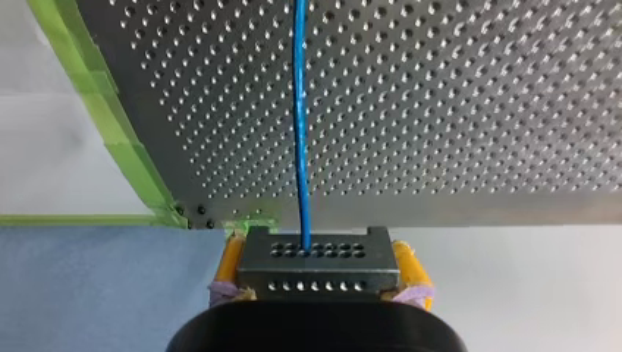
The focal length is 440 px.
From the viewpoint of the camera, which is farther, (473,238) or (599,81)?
(473,238)

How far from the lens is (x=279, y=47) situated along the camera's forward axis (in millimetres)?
371

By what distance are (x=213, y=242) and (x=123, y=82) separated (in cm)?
36.8

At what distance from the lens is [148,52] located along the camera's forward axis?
38.9 cm

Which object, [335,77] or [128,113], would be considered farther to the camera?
[128,113]

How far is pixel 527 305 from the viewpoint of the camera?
84.3 centimetres

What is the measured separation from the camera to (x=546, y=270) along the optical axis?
0.827 meters

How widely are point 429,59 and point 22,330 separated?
0.796m

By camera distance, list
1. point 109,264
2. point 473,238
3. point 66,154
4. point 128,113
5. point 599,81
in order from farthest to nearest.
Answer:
point 473,238 > point 109,264 > point 66,154 > point 128,113 > point 599,81

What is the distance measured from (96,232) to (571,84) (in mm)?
676

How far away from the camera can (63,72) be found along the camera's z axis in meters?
0.415

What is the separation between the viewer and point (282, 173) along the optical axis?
1.594 ft

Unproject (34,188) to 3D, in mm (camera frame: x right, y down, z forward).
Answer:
(-353, 0, 563)

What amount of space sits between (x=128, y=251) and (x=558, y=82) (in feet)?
2.127

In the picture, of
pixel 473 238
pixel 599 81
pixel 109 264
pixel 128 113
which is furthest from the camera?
pixel 473 238

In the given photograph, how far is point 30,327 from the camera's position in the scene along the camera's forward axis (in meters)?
0.760

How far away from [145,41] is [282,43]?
117 mm

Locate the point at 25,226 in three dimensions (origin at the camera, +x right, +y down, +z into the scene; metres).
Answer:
(-0.446, 0.059, 0.688)

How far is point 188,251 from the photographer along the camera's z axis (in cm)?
73.5

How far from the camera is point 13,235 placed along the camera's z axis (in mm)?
692

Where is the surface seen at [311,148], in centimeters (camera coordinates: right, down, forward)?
(-0.1, -4.1, 45.9)

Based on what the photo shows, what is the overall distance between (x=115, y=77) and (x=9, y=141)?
193mm

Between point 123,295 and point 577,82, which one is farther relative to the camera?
point 123,295
